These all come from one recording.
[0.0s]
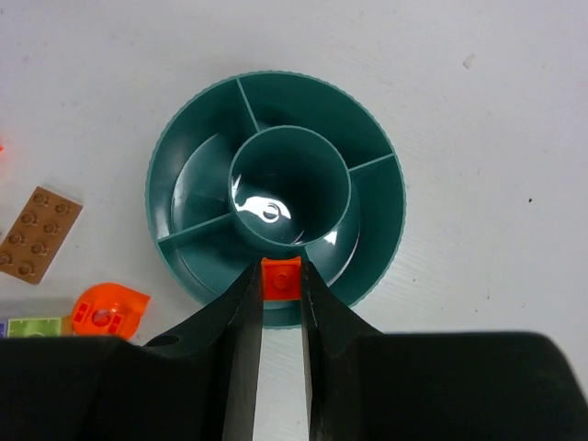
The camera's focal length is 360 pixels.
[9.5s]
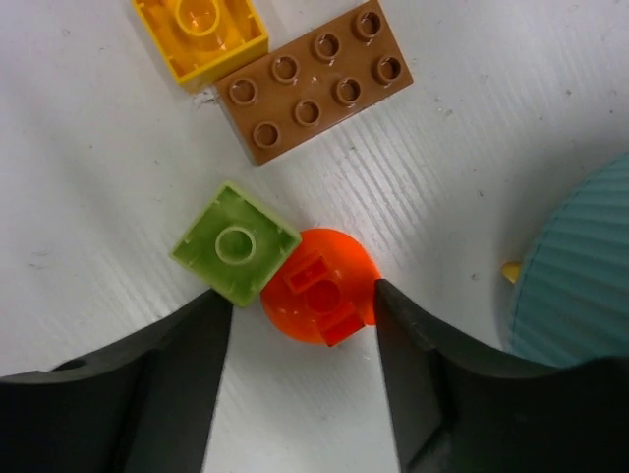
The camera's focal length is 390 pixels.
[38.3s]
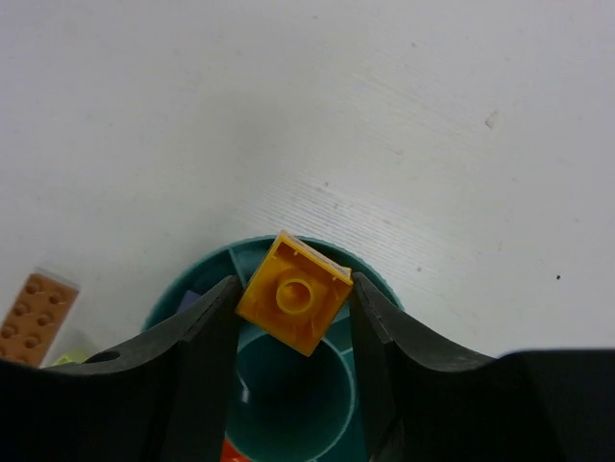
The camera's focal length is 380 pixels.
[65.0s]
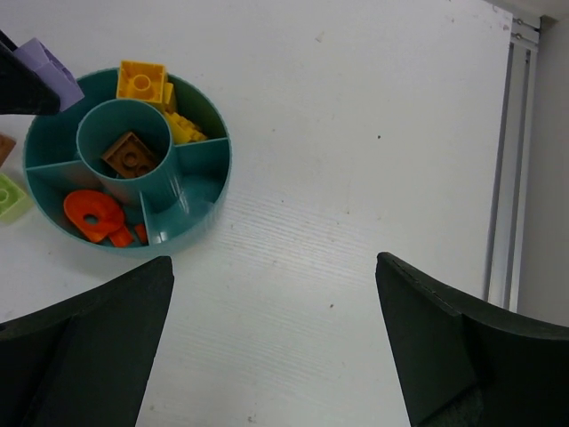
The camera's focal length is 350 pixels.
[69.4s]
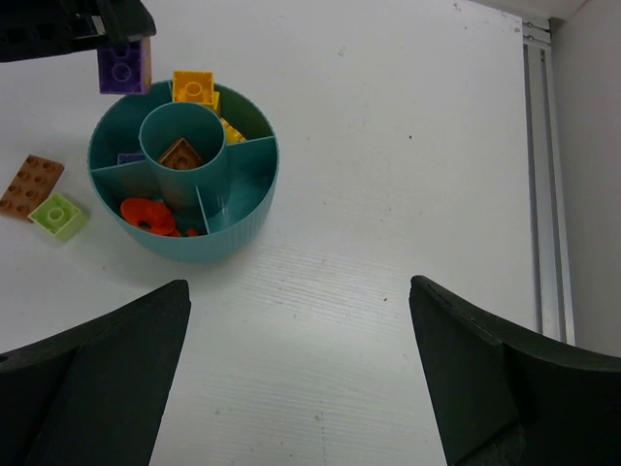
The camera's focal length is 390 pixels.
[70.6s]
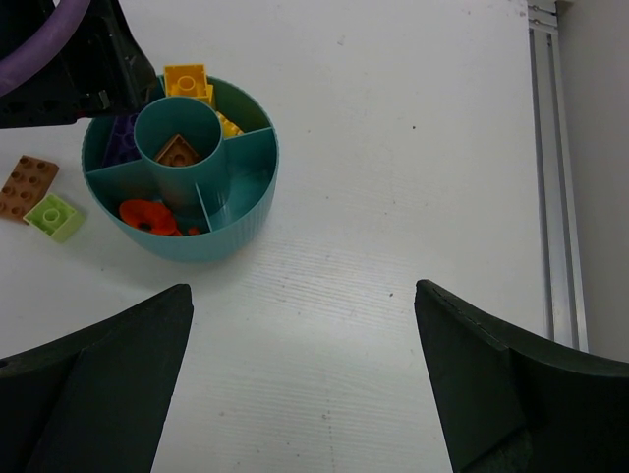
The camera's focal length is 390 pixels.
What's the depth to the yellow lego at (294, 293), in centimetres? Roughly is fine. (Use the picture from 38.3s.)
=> Approximately 14 centimetres.
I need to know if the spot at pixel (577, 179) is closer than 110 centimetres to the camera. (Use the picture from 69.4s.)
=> Yes.
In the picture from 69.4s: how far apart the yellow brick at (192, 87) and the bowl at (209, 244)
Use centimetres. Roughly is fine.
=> Approximately 13 centimetres.
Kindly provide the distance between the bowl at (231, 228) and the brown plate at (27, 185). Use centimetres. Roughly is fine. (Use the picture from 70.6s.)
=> Approximately 22 centimetres.
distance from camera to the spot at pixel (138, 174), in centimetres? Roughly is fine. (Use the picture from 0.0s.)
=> Approximately 28 centimetres.
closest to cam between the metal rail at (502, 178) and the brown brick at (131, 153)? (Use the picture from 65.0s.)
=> The brown brick.
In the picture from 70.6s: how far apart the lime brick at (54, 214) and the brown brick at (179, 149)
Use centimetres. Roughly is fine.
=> Approximately 13 centimetres.
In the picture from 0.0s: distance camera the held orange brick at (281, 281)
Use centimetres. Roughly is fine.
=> Approximately 14 centimetres.
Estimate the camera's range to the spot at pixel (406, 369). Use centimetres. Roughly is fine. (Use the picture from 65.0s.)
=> Approximately 11 centimetres.
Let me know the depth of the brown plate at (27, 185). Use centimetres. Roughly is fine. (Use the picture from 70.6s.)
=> Approximately 36 centimetres.
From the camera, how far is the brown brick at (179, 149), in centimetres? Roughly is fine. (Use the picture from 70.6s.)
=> Approximately 32 centimetres.
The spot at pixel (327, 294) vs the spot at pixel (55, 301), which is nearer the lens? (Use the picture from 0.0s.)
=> The spot at pixel (327, 294).
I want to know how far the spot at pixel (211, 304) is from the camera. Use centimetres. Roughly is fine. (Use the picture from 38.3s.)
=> Approximately 11 centimetres.
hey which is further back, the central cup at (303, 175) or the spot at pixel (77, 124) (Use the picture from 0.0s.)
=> The spot at pixel (77, 124).
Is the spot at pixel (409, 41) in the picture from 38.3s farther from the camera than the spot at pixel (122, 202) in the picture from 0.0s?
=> Yes.
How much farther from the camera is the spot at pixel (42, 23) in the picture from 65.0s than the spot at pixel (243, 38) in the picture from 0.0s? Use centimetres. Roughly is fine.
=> 6 centimetres.
